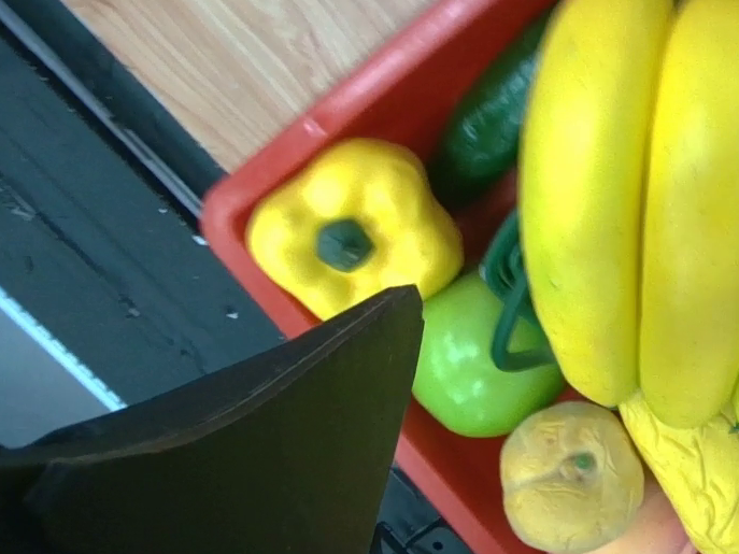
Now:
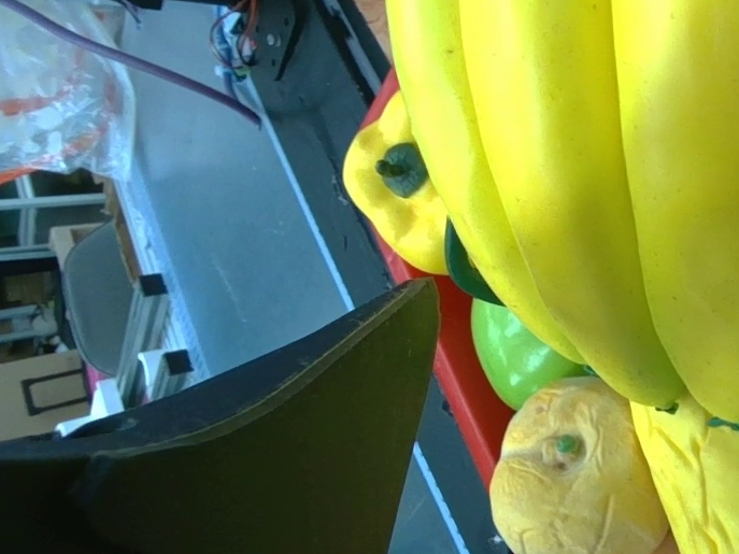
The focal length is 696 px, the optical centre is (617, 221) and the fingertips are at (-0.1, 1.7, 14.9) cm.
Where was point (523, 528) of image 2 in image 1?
[573, 533]
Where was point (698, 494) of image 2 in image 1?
[699, 471]
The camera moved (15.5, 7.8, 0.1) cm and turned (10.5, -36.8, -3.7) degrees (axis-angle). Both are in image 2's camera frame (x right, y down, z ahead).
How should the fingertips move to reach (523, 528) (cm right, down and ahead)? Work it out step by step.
In image 1: (573, 533)
Lens distortion: small
With the camera's turn undone = (573, 533) rotated by (-10.5, 36.8, 3.7) degrees = (1065, 801)
Shift in x = 1065 - 523 = 542 px
Pixels from centre = 1065 - 617 = 448 px
Depth = (focal length × move right - pixels from centre × move ahead) / shift = (696 × 15.5 - 448 × 0.1) / 542 = (10788 - 44.8) / 542 = 10743.2 / 542 = 19.8 cm
Right of the camera = (x - centre x) × depth / focal length = (523 - 617) × 19.8 / 696 = -2.7 cm
Down from the camera = (y - centre y) × depth / focal length = (528 - 221) × 19.8 / 696 = 8.7 cm
From the fingertips = (right, down, depth) - fingertips = (-2.7, 8.7, 19.8) - (-0.1, 1.7, 14.9) = (-2.6, 7.0, 4.9) cm
Would closing now pinch that exact spot? no
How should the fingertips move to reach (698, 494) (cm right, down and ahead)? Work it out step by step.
In image 1: (699, 471)
Lens distortion: small
With the camera's turn undone = (699, 471) rotated by (-10.5, 36.8, 3.7) degrees = (1293, 793)
Shift in x = 1293 - 698 = 595 px
Pixels from centre = 1293 - 617 = 676 px
Depth = (focal length × move right - pixels from centre × move ahead) / shift = (696 × 15.5 - 676 × 0.1) / 595 = (10788 - 67.6) / 595 = 10720.4 / 595 = 18.0 cm
Right of the camera = (x - centre x) × depth / focal length = (698 - 617) × 18.0 / 696 = 2.1 cm
Down from the camera = (y - centre y) × depth / focal length = (494 - 221) × 18.0 / 696 = 7.1 cm
From the fingertips = (right, down, depth) - fingertips = (2.1, 7.1, 18.0) - (-0.1, 1.7, 14.9) = (2.2, 5.4, 3.1) cm
Would closing now pinch that exact spot? no
